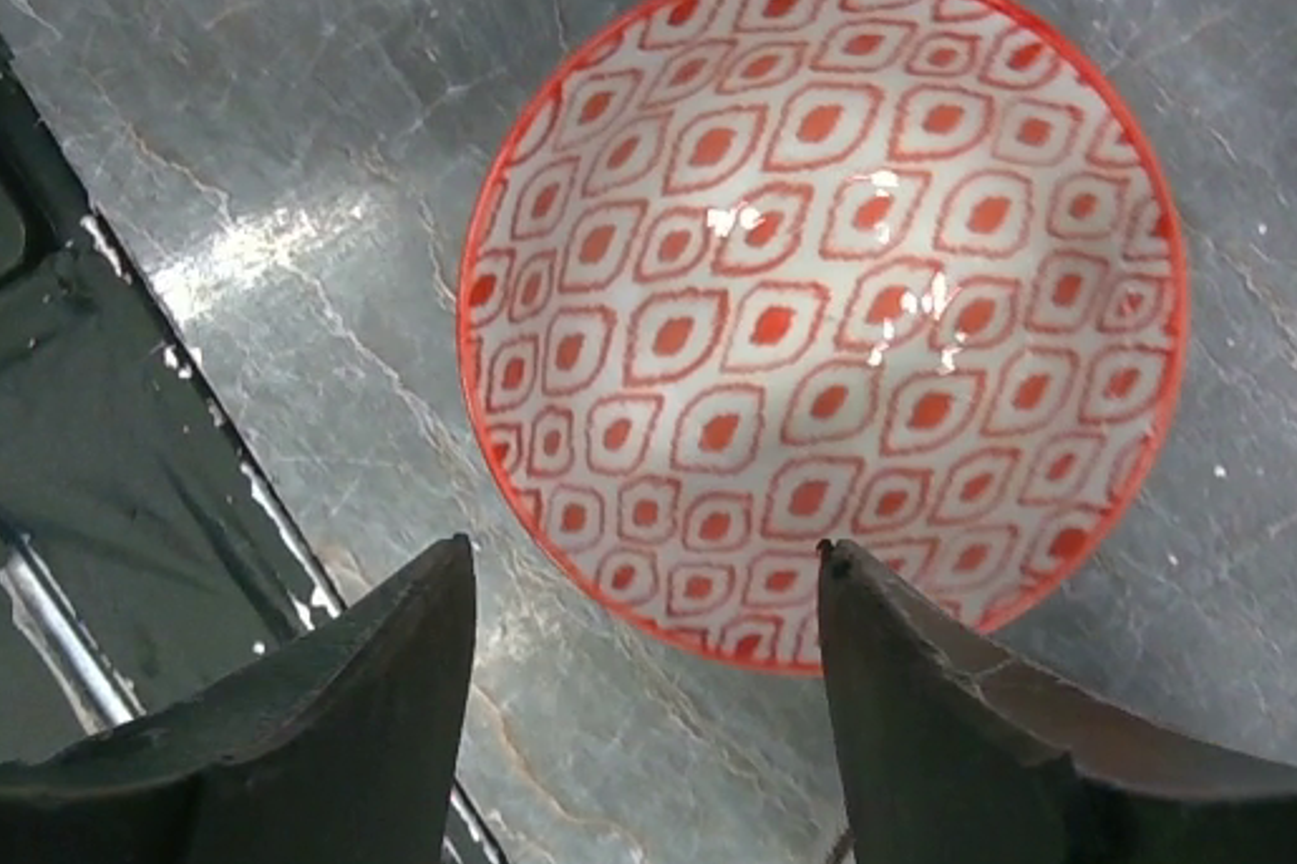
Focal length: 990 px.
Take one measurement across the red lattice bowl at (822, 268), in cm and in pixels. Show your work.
Physical size ≈ 11.6 cm
Edge pixels: (466, 394), (1175, 220)
Apparent size = sqrt((1175 - 466)^2 + (394 - 220)^2) = 730 px
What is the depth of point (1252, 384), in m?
0.254
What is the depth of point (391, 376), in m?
0.243
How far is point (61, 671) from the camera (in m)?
0.247
